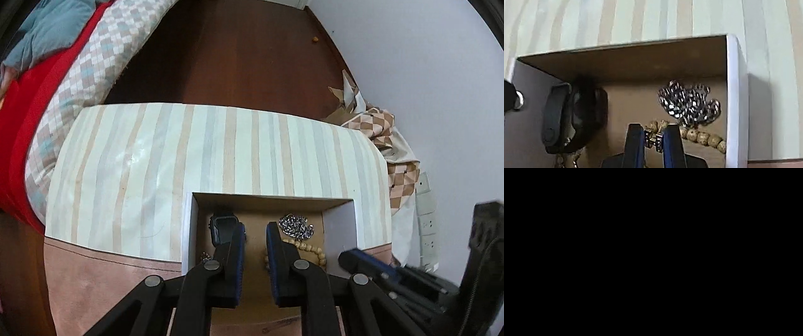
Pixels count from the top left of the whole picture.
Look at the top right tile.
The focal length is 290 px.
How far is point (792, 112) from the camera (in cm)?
18.5
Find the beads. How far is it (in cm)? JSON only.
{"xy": [702, 137], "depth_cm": 20.0}
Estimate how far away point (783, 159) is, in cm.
17.7
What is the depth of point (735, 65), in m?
0.144
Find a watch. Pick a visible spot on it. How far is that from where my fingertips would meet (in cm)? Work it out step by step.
Where the fingertips would meet: pixel (655, 139), depth ≈ 12.9 cm
Watch: pixel (587, 111), depth ≈ 22.7 cm
Ahead = object depth - fingertip depth = 22.7 - 12.9 = 9.8 cm
Right of the fingertips ≈ -5.4 cm
Down from the fingertips ≈ 0.6 cm
Distance = √(ahead² + right² + down²) = √(9.8² + (-5.4)² + 0.6²) = 11.2 cm
